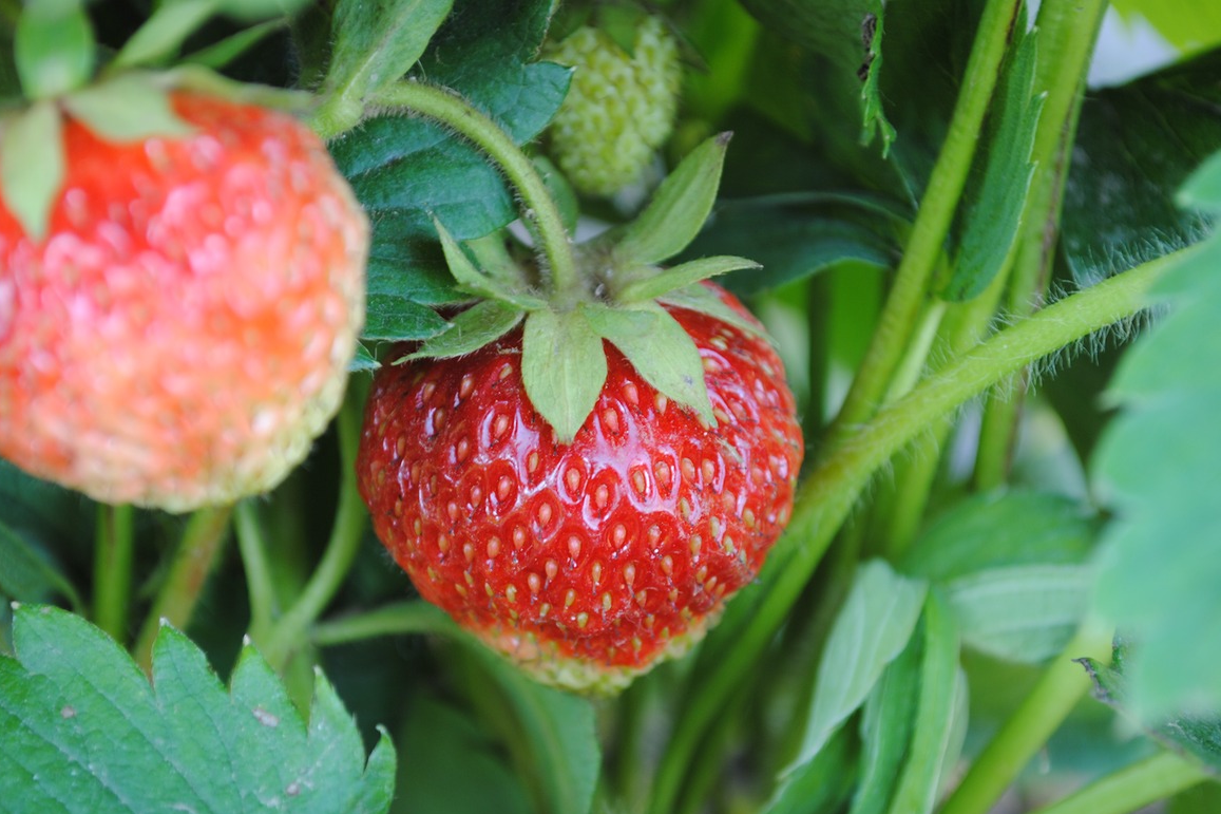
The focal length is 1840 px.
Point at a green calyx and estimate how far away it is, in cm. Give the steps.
Pixel: (603, 304)
Opposite edges: (400, 361), (751, 261)
Size in the image = sqrt((751 - 400)**2 + (361 - 261)**2) = 365 px
Physical size ~ 2.7 cm
Depth = focal length * physical size / size in the image = 1840 * 2.7 / 365 = 13.6 cm
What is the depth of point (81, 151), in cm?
10.4
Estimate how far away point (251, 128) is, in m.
0.107
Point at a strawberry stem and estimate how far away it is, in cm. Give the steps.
Pixel: (853, 479)
Opposite edges: (650, 812), (1185, 249)
Size in the image = sqrt((1185 - 650)**2 + (812 - 249)**2) = 777 px
Physical size ~ 6.6 cm
Depth = focal length * physical size / size in the image = 1840 * 6.6 / 777 = 15.6 cm
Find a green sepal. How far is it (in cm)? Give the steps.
Pixel: (681, 277)
Opposite edges: (616, 295), (756, 261)
Size in the image = sqrt((756 - 616)**2 + (295 - 261)**2) = 144 px
Physical size ~ 1.1 cm
Depth = focal length * physical size / size in the image = 1840 * 1.1 / 144 = 14.1 cm
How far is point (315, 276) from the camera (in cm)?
10.7
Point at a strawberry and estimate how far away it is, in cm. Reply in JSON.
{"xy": [146, 292], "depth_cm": 10.4}
